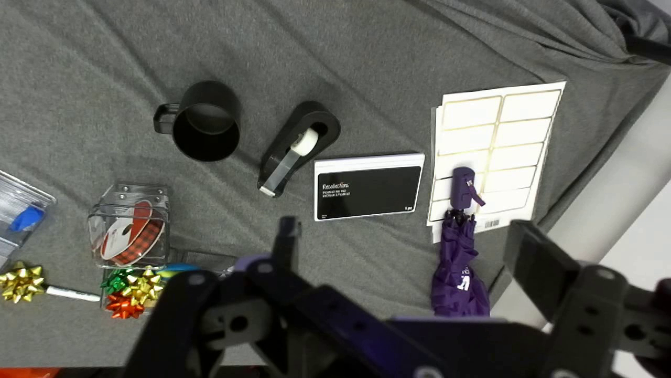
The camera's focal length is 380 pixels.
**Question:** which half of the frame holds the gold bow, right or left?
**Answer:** left

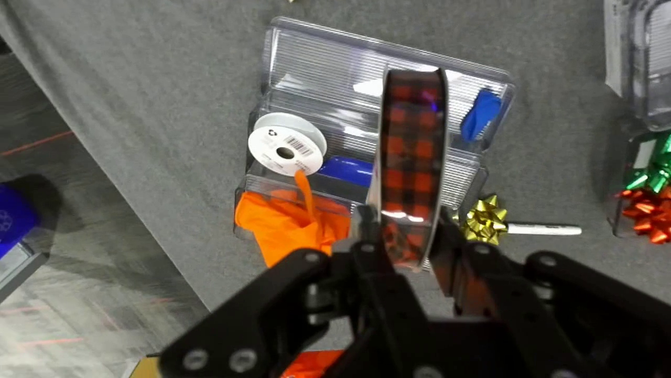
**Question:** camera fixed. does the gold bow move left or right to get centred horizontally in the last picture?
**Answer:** left

